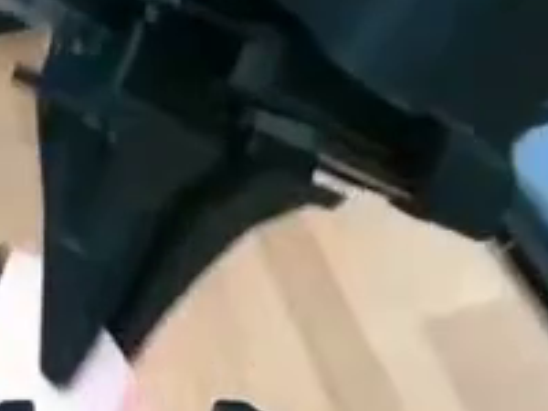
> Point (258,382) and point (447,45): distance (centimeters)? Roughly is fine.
21 centimeters.
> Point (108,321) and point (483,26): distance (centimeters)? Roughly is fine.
10 centimeters.
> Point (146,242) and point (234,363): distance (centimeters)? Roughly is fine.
18 centimeters.
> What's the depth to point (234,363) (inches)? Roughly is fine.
15 inches.
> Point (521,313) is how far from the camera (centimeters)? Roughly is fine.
40 centimeters.
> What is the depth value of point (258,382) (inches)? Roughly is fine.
15 inches.
